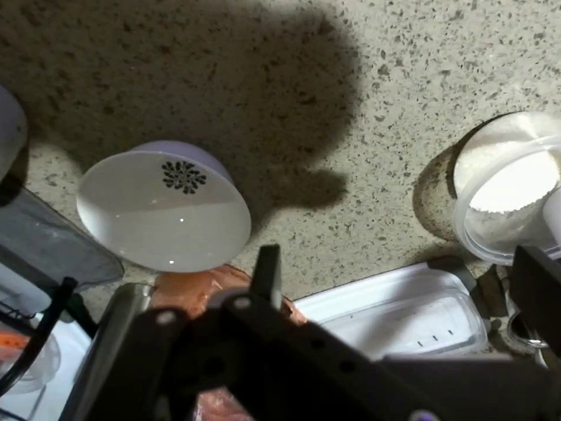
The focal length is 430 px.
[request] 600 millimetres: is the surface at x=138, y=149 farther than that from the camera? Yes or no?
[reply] no
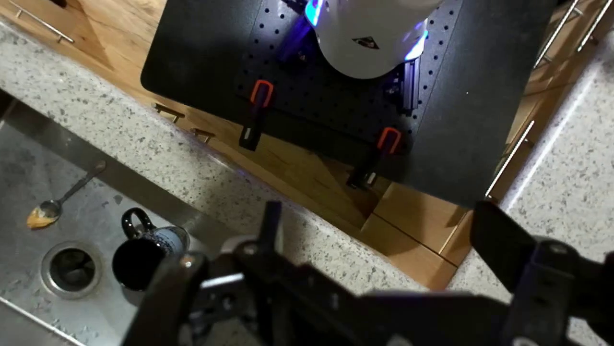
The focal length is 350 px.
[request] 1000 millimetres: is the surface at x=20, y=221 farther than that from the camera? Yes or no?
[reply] no
